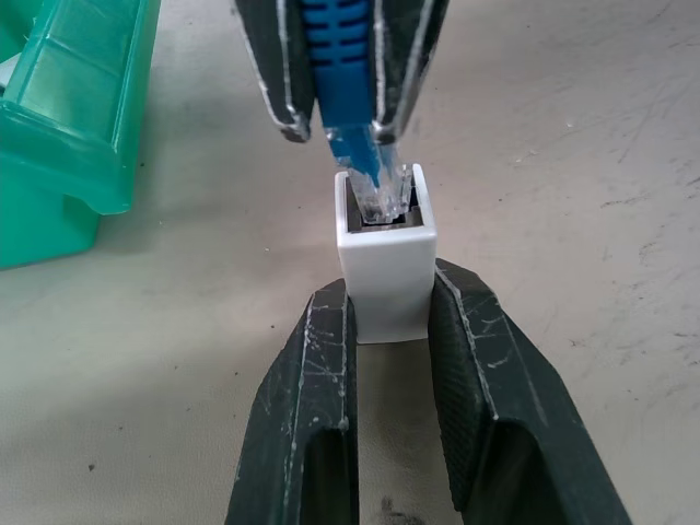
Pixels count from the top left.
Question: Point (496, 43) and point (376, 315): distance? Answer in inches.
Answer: 4.5 inches

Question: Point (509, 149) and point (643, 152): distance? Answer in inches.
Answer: 1.4 inches

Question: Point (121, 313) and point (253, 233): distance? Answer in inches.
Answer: 1.5 inches

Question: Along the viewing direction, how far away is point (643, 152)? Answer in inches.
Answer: 4.5 inches

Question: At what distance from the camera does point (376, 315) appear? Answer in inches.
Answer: 3.5 inches

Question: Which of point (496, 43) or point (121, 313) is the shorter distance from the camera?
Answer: point (121, 313)

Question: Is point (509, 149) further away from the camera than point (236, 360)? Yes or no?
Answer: yes

